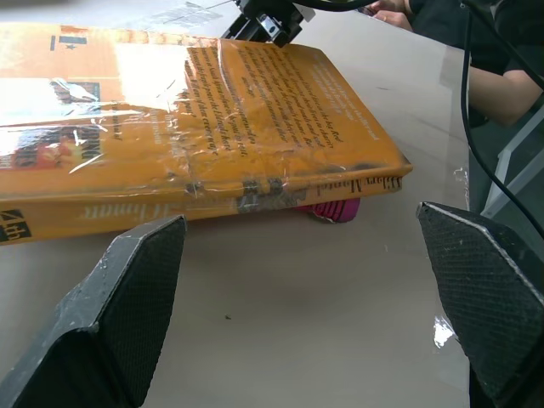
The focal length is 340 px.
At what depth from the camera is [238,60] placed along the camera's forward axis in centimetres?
22.3

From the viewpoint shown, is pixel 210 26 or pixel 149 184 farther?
pixel 210 26

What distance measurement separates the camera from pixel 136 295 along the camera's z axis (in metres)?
0.067

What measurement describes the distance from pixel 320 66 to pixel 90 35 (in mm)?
154

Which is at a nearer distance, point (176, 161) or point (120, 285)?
point (120, 285)

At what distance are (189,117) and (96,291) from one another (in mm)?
126

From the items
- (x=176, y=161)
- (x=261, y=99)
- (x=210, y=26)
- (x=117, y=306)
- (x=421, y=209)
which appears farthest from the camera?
(x=210, y=26)

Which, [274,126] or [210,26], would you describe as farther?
[210,26]

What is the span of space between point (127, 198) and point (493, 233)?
0.121m

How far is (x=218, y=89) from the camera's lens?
195mm

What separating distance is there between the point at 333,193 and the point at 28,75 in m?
0.164

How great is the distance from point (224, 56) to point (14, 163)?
5.62 inches

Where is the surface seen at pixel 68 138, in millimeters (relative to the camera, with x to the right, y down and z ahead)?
(-87, -28, 142)

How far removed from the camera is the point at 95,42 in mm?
196

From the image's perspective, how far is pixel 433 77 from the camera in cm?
42.1

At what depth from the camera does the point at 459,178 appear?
0.278 metres

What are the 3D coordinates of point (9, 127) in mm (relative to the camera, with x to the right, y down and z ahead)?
(-110, -33, 138)

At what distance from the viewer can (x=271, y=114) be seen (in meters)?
0.193

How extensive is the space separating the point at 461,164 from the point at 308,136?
0.181 meters

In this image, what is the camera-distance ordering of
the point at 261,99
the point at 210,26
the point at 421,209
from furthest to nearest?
the point at 210,26
the point at 261,99
the point at 421,209

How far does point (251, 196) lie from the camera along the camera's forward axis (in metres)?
0.153

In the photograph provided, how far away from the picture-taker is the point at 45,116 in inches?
5.79

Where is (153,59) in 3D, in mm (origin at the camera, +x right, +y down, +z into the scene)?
(-71, -87, 198)
